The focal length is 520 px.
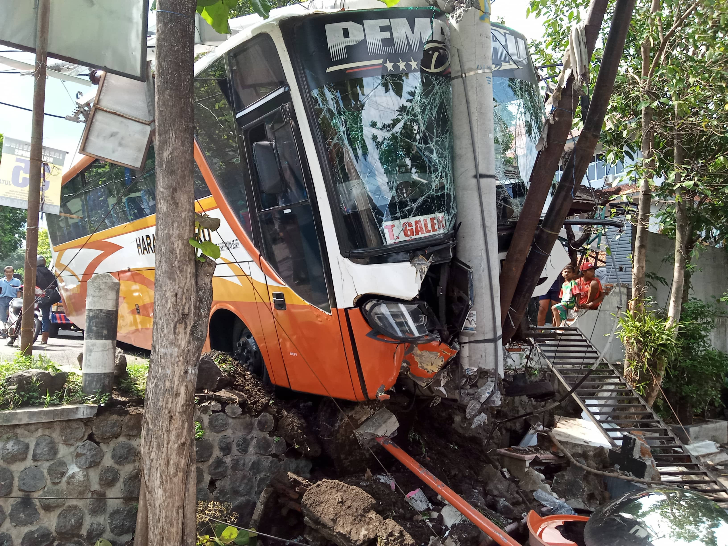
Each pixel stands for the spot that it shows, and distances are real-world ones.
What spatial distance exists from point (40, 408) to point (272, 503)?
2060mm

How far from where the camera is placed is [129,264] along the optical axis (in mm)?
6859

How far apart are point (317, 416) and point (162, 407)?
228 cm

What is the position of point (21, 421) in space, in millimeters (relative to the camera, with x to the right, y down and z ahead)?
(-2527, 1099, 3869)

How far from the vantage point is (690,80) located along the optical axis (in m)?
7.73

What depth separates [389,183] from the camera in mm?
4094

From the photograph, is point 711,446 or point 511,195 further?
point 711,446

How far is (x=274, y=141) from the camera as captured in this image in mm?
4359

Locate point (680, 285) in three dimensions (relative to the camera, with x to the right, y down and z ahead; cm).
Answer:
(502, 19, 831)

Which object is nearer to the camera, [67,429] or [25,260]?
[67,429]

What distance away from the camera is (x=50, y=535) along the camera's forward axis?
13.1 feet

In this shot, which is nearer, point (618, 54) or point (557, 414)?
point (618, 54)

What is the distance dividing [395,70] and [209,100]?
1937mm

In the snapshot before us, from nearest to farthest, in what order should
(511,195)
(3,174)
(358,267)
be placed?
(358,267) → (511,195) → (3,174)

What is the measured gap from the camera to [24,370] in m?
4.18

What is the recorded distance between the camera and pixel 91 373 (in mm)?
4312

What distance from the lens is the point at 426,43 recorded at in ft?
14.4

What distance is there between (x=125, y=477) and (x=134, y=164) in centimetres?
266

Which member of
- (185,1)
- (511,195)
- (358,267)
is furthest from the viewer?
(511,195)

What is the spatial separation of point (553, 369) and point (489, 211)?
383 cm

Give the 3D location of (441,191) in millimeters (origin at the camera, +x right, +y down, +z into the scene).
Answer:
(648, -681, 4383)

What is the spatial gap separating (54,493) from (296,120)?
11.3ft

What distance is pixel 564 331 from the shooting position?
7.93m
